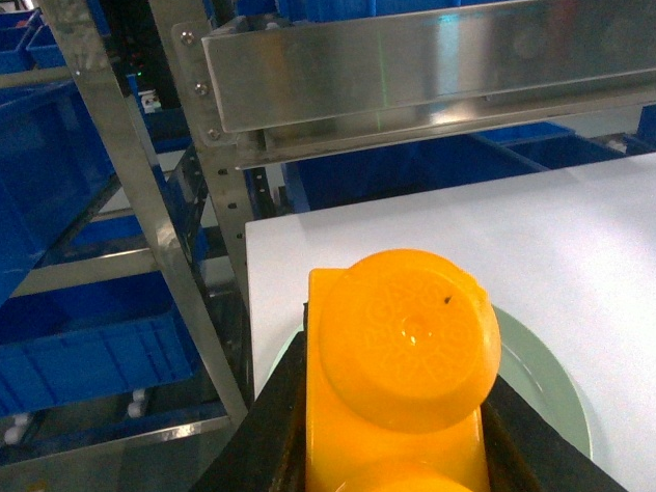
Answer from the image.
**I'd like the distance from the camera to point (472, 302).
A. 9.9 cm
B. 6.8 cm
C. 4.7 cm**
B.

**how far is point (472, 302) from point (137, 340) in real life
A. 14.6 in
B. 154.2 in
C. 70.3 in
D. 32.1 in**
D.

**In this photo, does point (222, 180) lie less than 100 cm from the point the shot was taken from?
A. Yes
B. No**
A.

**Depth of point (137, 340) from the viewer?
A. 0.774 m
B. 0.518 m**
A.

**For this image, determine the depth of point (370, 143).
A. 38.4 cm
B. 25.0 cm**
A.

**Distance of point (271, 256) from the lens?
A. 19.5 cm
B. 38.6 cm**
B.

